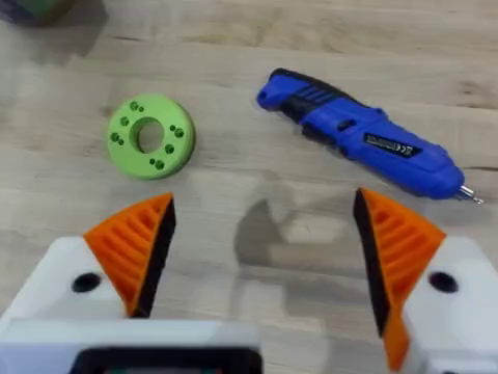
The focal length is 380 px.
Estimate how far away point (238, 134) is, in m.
0.398
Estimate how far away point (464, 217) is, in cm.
36.5
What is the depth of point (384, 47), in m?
0.387
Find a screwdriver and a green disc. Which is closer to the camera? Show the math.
Screwdriver: pixel (363, 132), depth ≈ 34.2 cm
Green disc: pixel (150, 135), depth ≈ 40.7 cm
Compare the depths: 34.2 < 40.7
Closer to the camera: screwdriver
